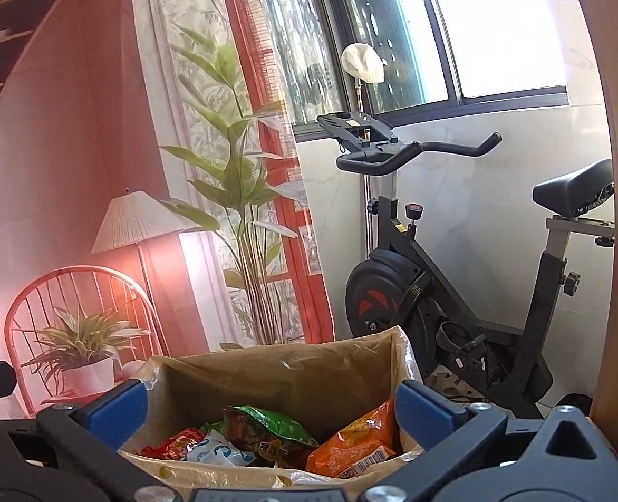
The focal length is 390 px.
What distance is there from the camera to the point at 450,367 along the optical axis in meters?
1.145

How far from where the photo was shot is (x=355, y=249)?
1673 millimetres

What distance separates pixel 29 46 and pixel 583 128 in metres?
1.423

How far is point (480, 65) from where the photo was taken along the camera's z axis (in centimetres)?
122.4

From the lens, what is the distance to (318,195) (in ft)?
5.124

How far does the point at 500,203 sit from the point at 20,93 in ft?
4.570

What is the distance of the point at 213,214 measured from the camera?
100.2 centimetres

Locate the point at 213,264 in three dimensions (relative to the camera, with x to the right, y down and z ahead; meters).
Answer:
(-0.249, 0.034, 1.016)

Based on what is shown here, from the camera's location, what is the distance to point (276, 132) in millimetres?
1083

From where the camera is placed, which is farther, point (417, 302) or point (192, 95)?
point (417, 302)

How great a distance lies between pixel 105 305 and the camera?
0.859 meters

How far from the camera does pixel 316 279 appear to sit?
1.205 metres

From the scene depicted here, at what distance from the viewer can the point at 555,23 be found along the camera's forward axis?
0.820m

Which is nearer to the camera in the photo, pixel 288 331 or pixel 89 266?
pixel 89 266

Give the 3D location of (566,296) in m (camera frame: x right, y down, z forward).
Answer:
(0.798, 0.117, 1.023)

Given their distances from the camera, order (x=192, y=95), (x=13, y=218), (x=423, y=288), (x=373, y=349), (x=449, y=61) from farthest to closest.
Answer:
(x=449, y=61), (x=423, y=288), (x=192, y=95), (x=13, y=218), (x=373, y=349)

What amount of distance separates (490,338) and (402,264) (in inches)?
14.59

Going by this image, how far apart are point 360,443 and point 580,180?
2.085 ft

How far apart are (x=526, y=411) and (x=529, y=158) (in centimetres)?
72.2

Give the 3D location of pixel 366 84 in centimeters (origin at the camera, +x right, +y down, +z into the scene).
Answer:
(26.9, -75.4, 166.1)

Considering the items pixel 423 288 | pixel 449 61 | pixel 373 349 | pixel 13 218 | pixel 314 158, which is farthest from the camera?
pixel 314 158

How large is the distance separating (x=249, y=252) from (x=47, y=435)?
101.3cm

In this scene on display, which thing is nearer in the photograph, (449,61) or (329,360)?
(329,360)
